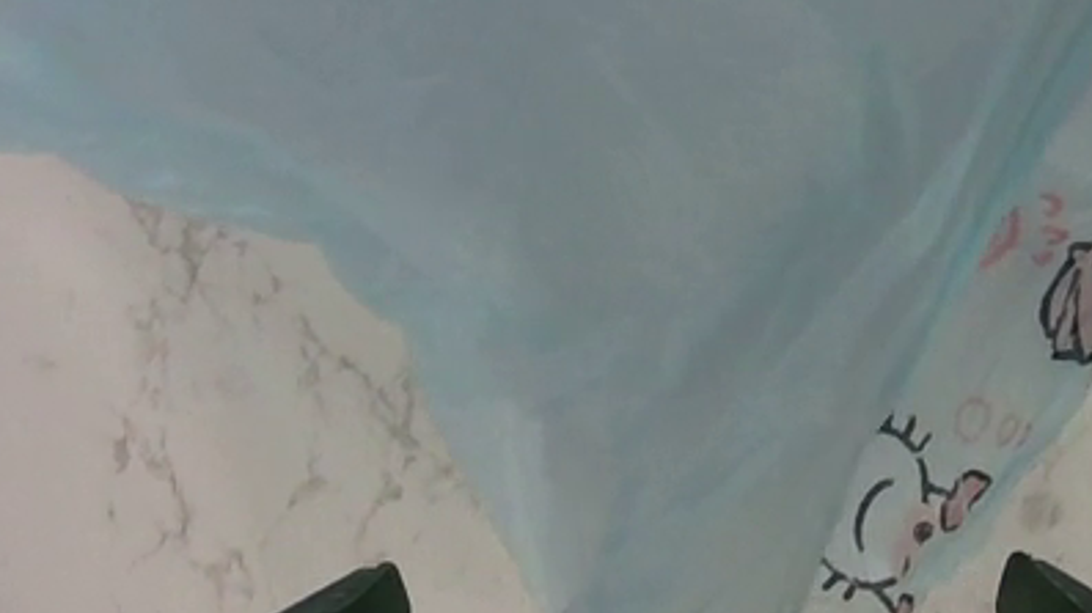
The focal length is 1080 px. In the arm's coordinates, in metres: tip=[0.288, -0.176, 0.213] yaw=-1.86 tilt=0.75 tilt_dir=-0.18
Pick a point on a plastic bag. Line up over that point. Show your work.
Plastic bag: pixel (658, 86)
Going straight down, the gripper lands at: (762, 430)
Error right in the picture ≈ -0.032 m
Error up in the picture ≈ 0.100 m
Picture right, in the arm's axes = (cos(yaw), sin(yaw)) = (cos(-1.86), sin(-1.86)) = (-0.285, -0.958)
Picture up, in the arm's axes = (-sin(yaw), cos(yaw)) = (0.958, -0.285)
Move = error right · picture right + error up · picture up = -0.032 · (-0.285, -0.958) + 0.100 · (0.958, -0.285) = (0.105, 0.002) m
Target = tip + move = (0.288, -0.176) + (0.105, 0.002) = (0.393, -0.174) m
Distance to move = √(0.105² + 0.002²) = 0.105 m
Already lined up (within 0.02 m)? 0.105 ≥ 0.02, so no
